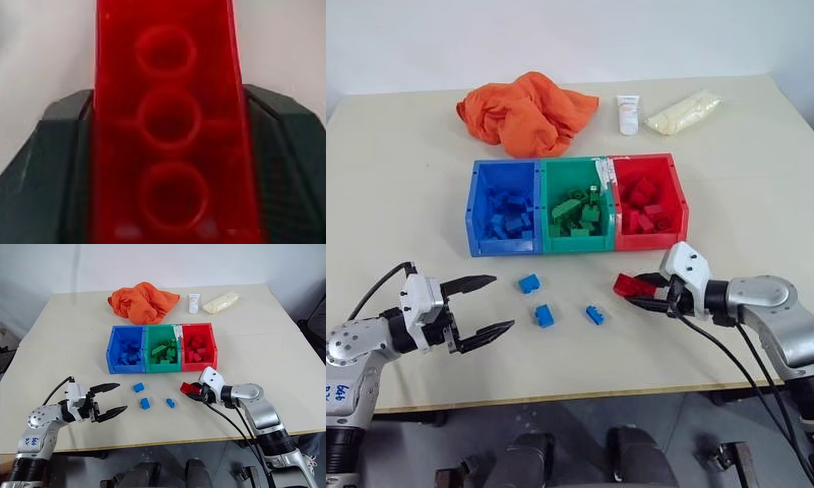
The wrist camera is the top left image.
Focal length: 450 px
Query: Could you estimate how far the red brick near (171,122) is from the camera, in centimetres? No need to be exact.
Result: That's 9 cm.
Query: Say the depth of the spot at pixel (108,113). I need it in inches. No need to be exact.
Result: Looks like 3 in.
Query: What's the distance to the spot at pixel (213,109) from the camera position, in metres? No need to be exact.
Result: It's roughly 0.09 m from the lens.
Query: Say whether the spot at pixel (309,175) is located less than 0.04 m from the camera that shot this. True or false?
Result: False
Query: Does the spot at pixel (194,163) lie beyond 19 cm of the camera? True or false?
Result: False
